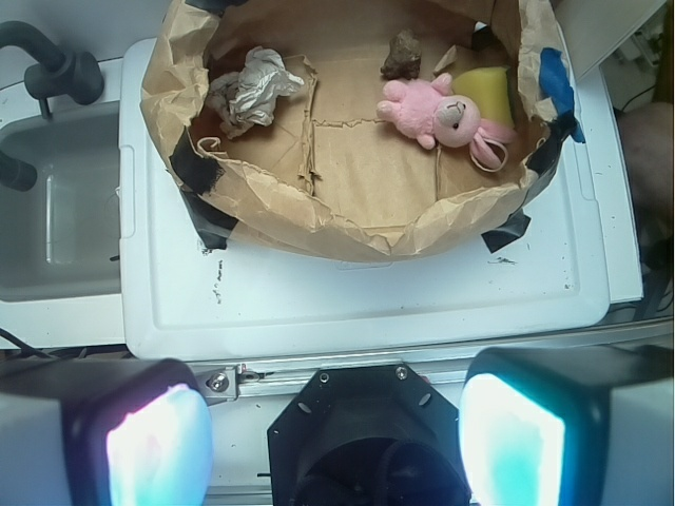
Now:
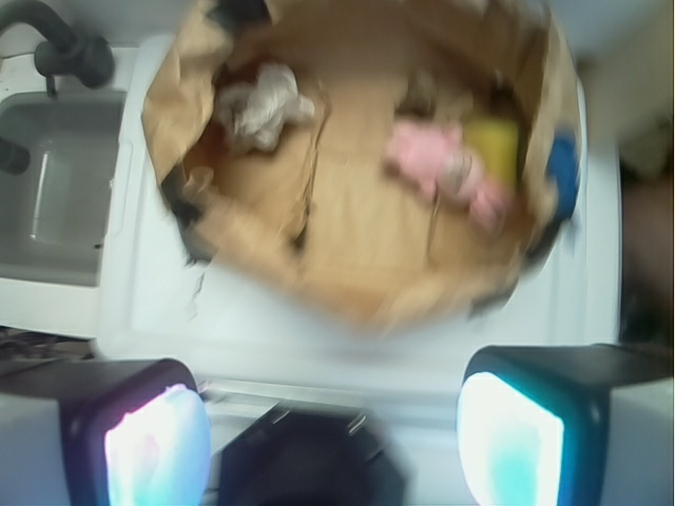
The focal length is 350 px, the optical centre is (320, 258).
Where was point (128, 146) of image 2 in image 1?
[129, 150]
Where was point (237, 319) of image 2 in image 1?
[262, 298]
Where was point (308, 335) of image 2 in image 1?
[334, 302]
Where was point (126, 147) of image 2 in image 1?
[127, 151]
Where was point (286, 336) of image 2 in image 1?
[313, 306]
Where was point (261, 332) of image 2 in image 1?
[287, 306]
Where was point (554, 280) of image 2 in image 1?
[565, 209]
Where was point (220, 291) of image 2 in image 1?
[241, 273]
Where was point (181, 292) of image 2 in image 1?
[203, 281]
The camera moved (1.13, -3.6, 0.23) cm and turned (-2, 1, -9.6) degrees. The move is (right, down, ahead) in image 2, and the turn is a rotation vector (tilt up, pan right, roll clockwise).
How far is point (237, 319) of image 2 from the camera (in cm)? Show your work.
Match in image 1: (262, 298)
Lens distortion: small
Without the rotation = (262, 298) rotated by (2, -1, 9.6) degrees = (251, 275)
Shift in y = 275 - 319 = -44 px
Pixels from centre = 275 - 258 = 17 px
Depth = (focal length × move down - pixels from centre × move ahead) / shift = (350 × (-3.6) - 17 × 0.23) / (-44) = (-1260 - 3.91) / (-44) = -1263.91 / (-44) = 28.7 cm
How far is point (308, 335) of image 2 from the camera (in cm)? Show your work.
Match in image 1: (334, 302)
Lens distortion: small
Without the rotation = (334, 302) rotated by (2, -1, 9.6) degrees = (321, 291)
Shift in y = 291 - 335 = -44 px
Pixels from centre = 291 - 258 = 33 px
Depth = (focal length × move down - pixels from centre × move ahead) / shift = (350 × (-3.6) - 33 × 0.23) / (-44) = (-1260 - 7.59) / (-44) = -1267.59 / (-44) = 28.8 cm
